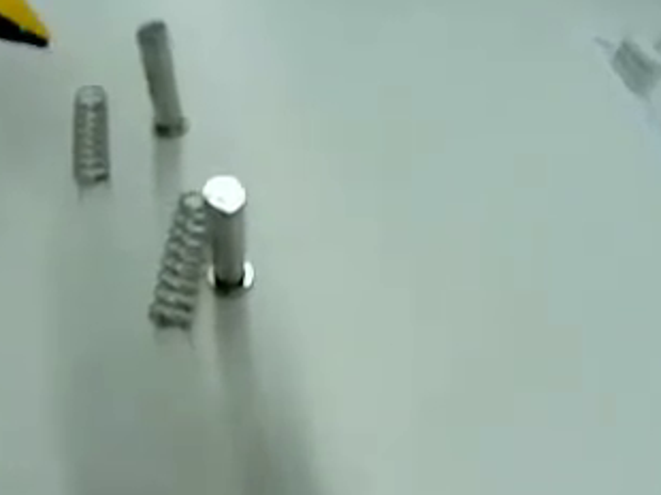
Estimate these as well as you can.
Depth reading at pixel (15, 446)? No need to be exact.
12 centimetres
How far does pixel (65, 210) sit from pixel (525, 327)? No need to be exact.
20 centimetres
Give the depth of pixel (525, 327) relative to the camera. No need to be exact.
18 centimetres
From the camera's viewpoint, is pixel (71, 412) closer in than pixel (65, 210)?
yes
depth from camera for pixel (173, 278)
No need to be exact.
16 centimetres
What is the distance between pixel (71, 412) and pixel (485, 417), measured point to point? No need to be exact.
16 centimetres
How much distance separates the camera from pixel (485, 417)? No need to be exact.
16 centimetres
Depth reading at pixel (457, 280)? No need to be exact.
18 centimetres
